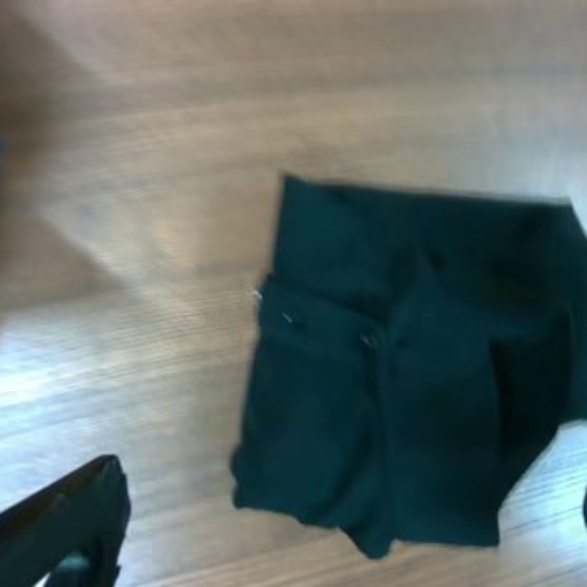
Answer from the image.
the cloth near column 423, row 364 sideways distance from gripper: right 3.2 cm
approach-axis distance from the gripper tips to the cloth near column 423, row 364: 15.6 cm
